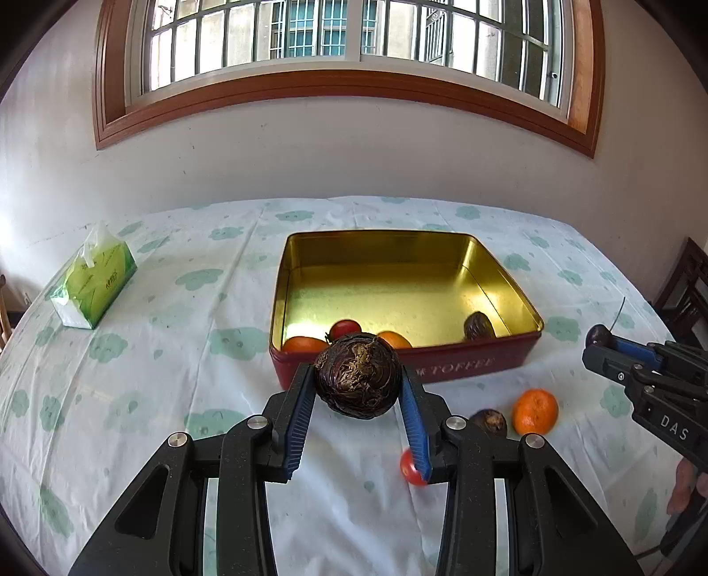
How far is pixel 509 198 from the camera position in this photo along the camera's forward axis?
66.1 cm

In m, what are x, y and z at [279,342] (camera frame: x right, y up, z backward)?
(-0.058, -0.033, -0.201)

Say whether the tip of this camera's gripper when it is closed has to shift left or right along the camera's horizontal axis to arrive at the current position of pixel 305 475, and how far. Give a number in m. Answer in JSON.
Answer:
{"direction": "left", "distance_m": 0.034}

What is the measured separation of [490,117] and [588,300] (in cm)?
50.0

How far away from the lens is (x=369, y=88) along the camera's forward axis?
0.476 meters

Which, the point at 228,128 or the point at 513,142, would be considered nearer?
the point at 228,128

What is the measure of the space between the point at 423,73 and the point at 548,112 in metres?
0.387

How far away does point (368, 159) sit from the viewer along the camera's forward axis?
59.4 centimetres

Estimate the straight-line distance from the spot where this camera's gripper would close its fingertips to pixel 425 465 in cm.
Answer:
7.0

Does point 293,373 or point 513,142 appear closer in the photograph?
point 293,373

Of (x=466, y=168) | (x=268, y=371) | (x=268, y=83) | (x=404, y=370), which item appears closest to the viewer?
(x=404, y=370)

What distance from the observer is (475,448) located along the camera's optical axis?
6.1cm

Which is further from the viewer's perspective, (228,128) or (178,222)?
(228,128)

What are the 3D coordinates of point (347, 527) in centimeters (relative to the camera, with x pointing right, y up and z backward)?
(-0.5, -14.4, -12.9)

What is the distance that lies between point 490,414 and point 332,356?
0.141 m

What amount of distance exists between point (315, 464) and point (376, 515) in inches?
2.19

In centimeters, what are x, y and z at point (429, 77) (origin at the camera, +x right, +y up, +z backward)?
(17.2, 51.7, -45.9)

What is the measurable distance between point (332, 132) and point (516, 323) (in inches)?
21.94

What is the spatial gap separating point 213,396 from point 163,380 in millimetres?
59

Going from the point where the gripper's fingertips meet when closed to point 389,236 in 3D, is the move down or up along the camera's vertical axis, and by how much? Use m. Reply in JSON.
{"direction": "up", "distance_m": 0.112}

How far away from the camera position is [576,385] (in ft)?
0.680

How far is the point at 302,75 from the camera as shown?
17.46 inches

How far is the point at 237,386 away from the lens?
205 mm

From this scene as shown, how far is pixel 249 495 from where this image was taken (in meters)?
0.046

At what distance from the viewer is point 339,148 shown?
57.3 centimetres

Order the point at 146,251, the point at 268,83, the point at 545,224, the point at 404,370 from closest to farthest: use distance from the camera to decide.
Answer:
the point at 404,370 → the point at 146,251 → the point at 268,83 → the point at 545,224

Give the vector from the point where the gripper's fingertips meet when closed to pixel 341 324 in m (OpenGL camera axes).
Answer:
(-0.012, 0.014, -0.101)
